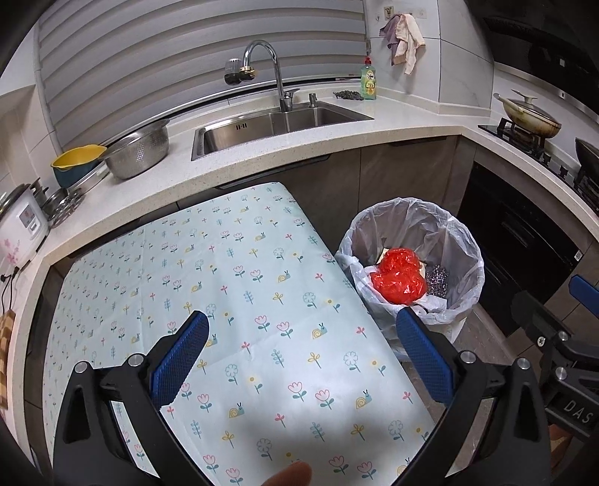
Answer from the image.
### At what distance from the camera does the flowered cloth at 239,283 appear (mm)? Roughly is fine. Use a full sentence.
Judging by eye, the flowered cloth at 239,283 is 321 millimetres from the camera.

### Please compute the straight-line distance between the white plastic bag at 467,243 and pixel 283,59. Give it in mm. Roughly is fine. Use a full sentence.
The straight-line distance between the white plastic bag at 467,243 and pixel 283,59 is 1052 millimetres.

### What's the range from the camera to the crumpled red plastic bag at 398,279 (mm)? Roughly is fine. Use a full sentence.
From where the picture was taken, the crumpled red plastic bag at 398,279 is about 292 millimetres away.

### Which object has the greater depth, the steel scourer at 436,279 or the white plastic bag at 467,243? Use a full sentence.
Of the steel scourer at 436,279 and the white plastic bag at 467,243, the one sitting further away is the steel scourer.

### Let me know the depth of pixel 266,132. Give it in mm. Roughly is fine. Use a full sentence.
Judging by eye, pixel 266,132 is 904 millimetres from the camera.

### How far does the camera sit from pixel 321,438 (mm)? Roughly is fine. Use a full sentence.
The distance from the camera to pixel 321,438 comes out to 167 millimetres.

### Please report the distance between the lens and pixel 361,248. Give it in mm. Roughly is fine. Use a full sentence.
The distance between the lens and pixel 361,248 is 438 millimetres.

### Compute the depth of pixel 438,185 in camera coordinates. Give it in mm. Roughly is fine. Use a full sentence.
The depth at pixel 438,185 is 837 millimetres.

